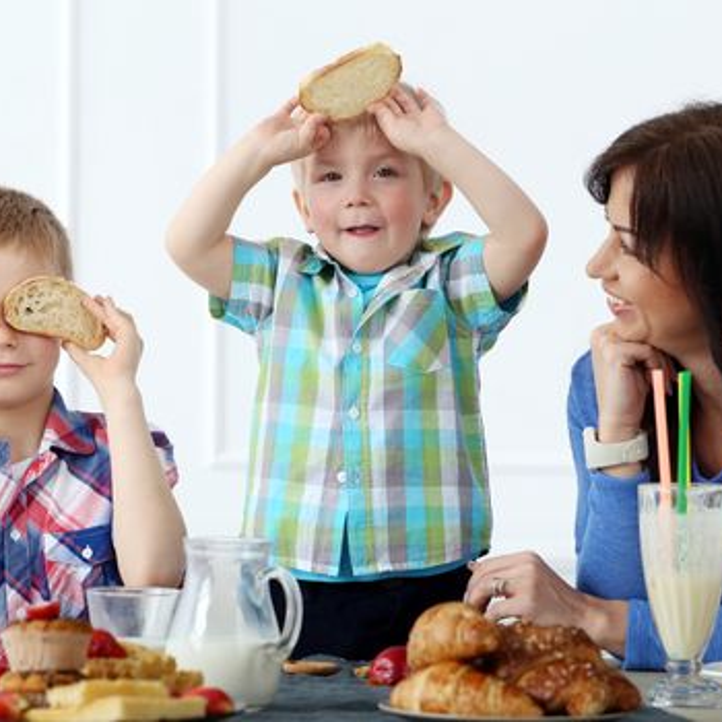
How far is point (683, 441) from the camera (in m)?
2.261
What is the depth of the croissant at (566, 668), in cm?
198.1
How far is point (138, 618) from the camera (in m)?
2.182
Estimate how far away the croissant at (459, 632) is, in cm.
199.8
